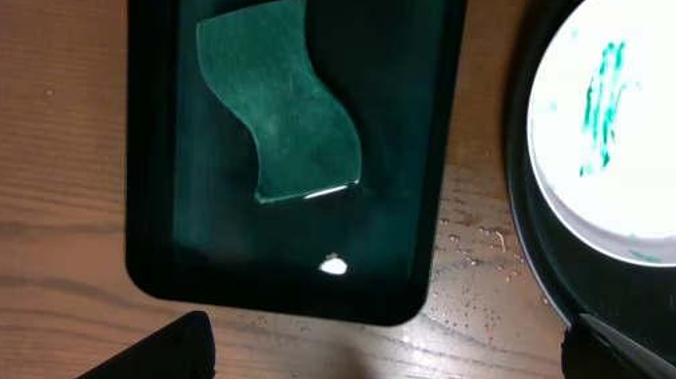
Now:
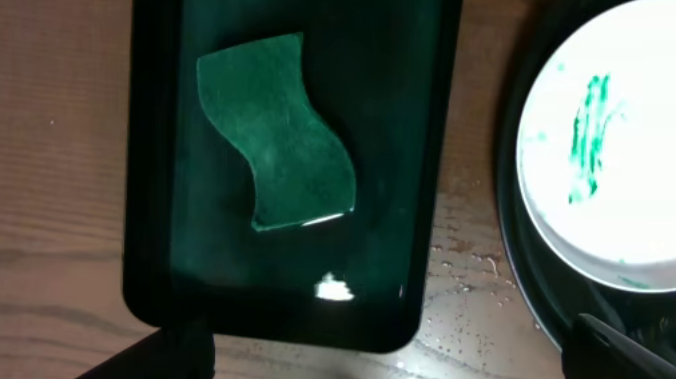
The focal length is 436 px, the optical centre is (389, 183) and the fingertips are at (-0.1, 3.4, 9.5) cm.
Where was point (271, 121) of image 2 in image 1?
[274, 89]
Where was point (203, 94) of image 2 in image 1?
[204, 61]
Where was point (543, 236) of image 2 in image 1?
[553, 210]
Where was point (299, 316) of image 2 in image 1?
[304, 291]
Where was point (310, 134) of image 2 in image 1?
[314, 102]
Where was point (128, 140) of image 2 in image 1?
[127, 110]
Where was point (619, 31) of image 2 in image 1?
out of view
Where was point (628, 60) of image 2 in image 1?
[644, 27]
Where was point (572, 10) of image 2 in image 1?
out of view
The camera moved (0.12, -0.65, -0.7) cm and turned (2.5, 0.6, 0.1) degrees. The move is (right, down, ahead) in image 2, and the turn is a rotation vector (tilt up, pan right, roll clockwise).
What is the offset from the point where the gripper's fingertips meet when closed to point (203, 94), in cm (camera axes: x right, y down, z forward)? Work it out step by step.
Match in image 1: (204, 61)
Lens distortion: small
Corrected for the turn = (204, 61) rotated by (-2.5, -0.6, -0.1) degrees = (200, 81)
Shift in y = 81 - 94 = -13 px
Pixels from centre = 81 - 183 = -102 px
Depth = (focal length × move down - pixels from centre × move ahead) / shift = (436 × (-0.65) - (-102) × (-0.7)) / (-13) = (-283.4 - 71.4) / (-13) = -354.8 / (-13) = 27.3 cm
Right of the camera ≈ -11.7 cm
Down from the camera ≈ -5.7 cm
From the fingertips = (right, down, depth) - fingertips = (-11.7, -5.7, 27.3) - (-0.1, 3.4, 9.5) = (-11.6, -9.1, 17.8) cm
Is that point where the fingertips would close? no
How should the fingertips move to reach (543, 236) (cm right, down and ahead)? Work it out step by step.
Match in image 1: (553, 210)
Lens distortion: small
Corrected for the turn = (553, 210) rotated by (-2.5, -0.6, -0.1) degrees = (548, 229)
Shift in y = 229 - 236 = -7 px, too small to triangulate
Depth ≈ 28.4 cm
Right of the camera = (x - centre x) × depth / focal length = (543 - 389) × 28.4 / 436 = 10.0 cm
Down from the camera = (y - centre y) × depth / focal length = (236 - 183) × 28.4 / 436 = 3.5 cm
From the fingertips = (right, down, depth) - fingertips = (10.0, 3.5, 28.4) - (-0.1, 3.4, 9.5) = (10.1, 0.1, 18.9) cm
Is that point where the fingertips would close? no
